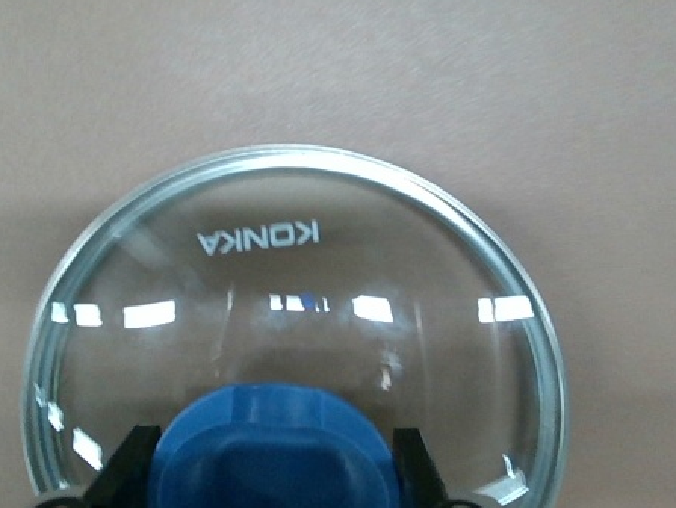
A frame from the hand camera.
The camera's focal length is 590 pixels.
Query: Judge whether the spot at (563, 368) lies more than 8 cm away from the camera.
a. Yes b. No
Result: a
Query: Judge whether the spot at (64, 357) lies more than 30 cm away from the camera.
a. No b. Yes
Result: a
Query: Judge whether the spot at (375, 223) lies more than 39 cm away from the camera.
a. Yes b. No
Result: b
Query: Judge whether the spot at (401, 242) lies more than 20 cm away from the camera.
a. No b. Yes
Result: a
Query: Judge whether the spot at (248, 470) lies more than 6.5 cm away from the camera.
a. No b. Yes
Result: b
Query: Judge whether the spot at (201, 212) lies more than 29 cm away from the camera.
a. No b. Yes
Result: a
